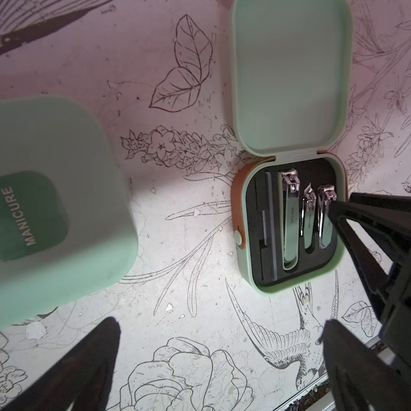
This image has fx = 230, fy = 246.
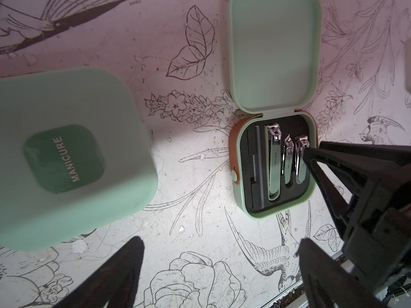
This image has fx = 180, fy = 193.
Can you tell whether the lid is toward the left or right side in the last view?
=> Right.
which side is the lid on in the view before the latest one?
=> Right.
